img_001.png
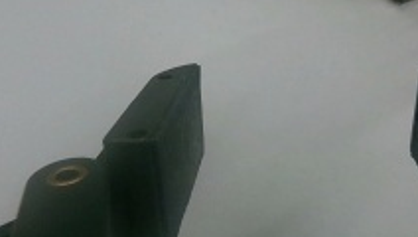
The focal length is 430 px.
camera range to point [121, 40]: 18.1 centimeters
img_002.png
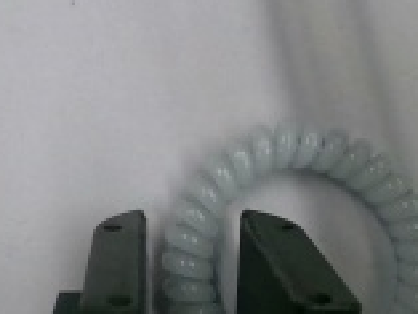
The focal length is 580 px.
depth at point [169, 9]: 11.9 centimeters
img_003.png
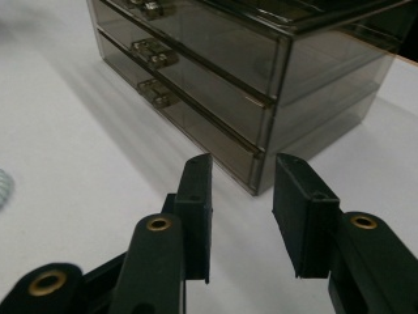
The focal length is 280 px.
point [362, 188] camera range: 19.0 centimeters
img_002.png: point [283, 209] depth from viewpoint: 11.4 centimeters
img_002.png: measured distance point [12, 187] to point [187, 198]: 3.4 centimeters
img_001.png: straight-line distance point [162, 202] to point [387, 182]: 9.5 centimeters
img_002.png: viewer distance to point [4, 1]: 11.6 centimeters
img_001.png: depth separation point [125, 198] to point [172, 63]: 9.4 centimeters
